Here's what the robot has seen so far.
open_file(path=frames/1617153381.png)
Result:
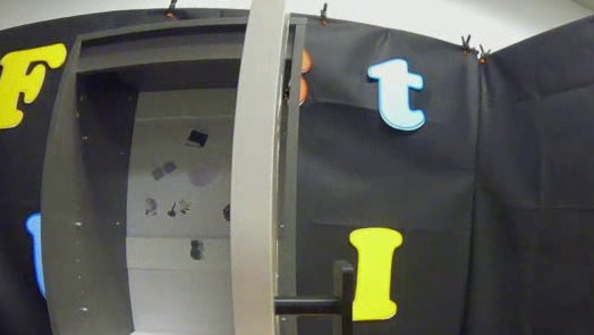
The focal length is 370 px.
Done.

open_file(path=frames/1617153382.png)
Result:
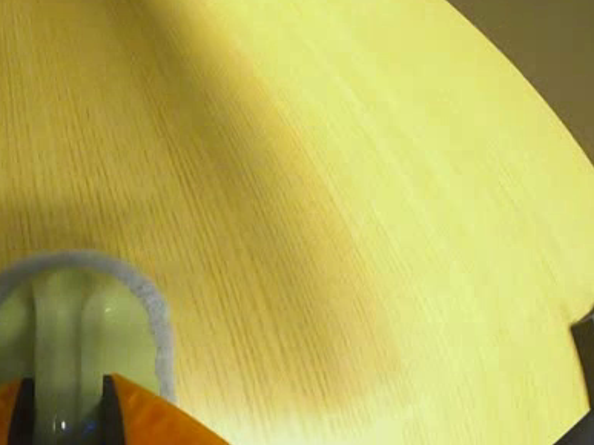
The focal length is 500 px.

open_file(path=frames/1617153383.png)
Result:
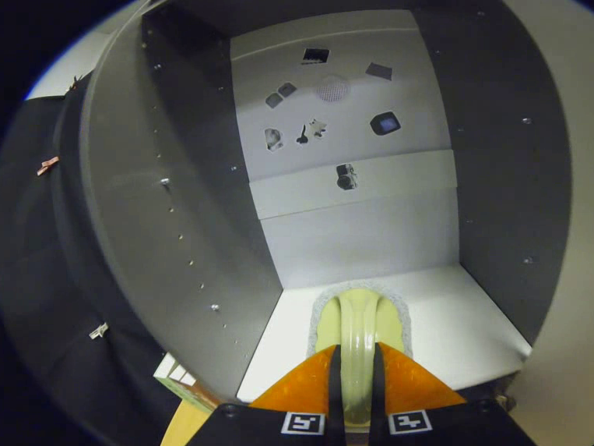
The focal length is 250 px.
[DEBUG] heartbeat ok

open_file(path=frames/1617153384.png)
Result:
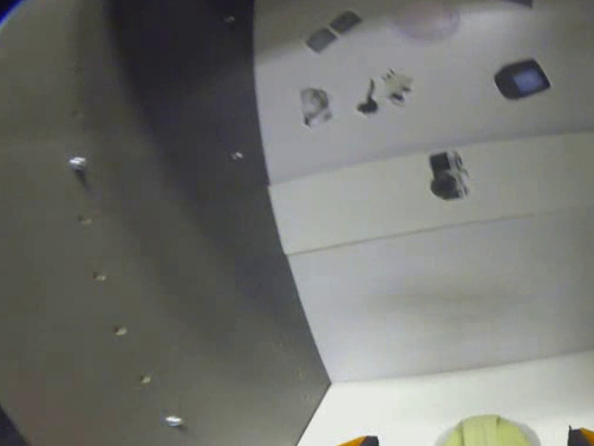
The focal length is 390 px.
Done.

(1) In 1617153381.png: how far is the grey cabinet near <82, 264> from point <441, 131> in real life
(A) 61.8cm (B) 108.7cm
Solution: B
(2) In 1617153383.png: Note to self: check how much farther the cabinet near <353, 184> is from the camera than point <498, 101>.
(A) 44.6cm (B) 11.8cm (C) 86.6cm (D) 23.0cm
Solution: D
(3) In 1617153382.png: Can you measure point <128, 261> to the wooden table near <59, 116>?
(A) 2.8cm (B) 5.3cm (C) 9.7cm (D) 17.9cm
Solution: C
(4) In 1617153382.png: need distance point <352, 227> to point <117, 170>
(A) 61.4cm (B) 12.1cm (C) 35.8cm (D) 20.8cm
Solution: B
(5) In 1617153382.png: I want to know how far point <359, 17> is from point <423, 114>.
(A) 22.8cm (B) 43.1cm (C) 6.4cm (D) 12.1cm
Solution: D
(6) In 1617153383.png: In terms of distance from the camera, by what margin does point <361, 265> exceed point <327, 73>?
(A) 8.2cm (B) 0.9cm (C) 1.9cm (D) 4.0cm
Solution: A
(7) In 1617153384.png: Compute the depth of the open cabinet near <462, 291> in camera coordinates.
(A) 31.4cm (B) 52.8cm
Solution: A
